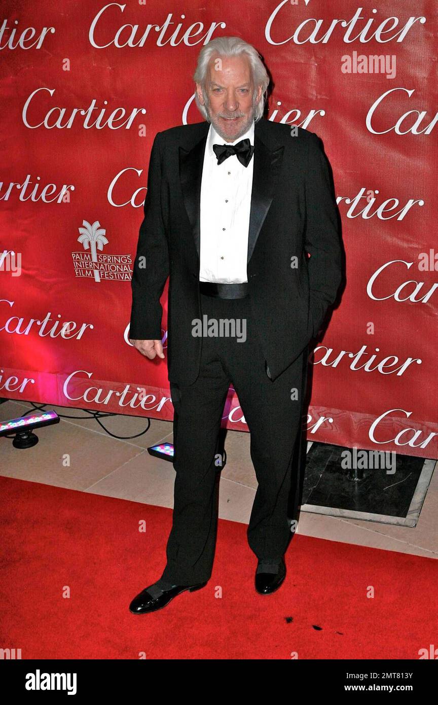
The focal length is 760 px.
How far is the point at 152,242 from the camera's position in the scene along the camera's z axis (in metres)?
2.29

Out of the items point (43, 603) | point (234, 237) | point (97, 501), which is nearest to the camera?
point (234, 237)

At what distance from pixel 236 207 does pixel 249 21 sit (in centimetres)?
115

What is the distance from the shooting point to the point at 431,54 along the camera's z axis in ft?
8.88

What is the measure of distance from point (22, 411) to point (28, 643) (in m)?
1.83

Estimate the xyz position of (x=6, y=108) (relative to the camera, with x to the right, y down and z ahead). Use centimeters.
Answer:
(-96, -111, 345)

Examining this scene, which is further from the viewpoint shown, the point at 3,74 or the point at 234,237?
the point at 3,74

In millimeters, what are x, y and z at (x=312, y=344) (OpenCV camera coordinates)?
(386, -35, 3158)

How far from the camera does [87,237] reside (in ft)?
11.4

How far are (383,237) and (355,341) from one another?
0.45m

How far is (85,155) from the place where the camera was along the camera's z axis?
11.0 feet

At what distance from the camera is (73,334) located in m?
3.70

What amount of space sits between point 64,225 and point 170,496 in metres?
1.34

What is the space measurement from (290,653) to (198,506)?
0.52 m

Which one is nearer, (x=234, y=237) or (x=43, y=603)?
(x=234, y=237)

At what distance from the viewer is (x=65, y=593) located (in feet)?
8.60

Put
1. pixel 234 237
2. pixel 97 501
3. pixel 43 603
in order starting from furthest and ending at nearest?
pixel 97 501 → pixel 43 603 → pixel 234 237

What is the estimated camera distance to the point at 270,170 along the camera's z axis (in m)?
2.17

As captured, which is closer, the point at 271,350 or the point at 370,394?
the point at 271,350

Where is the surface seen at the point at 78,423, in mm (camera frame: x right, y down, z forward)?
(-716, 361, 3889)

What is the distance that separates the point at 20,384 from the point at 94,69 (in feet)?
5.23

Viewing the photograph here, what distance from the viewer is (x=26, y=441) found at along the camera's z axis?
3.68 m

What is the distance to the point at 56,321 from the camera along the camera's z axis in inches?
146
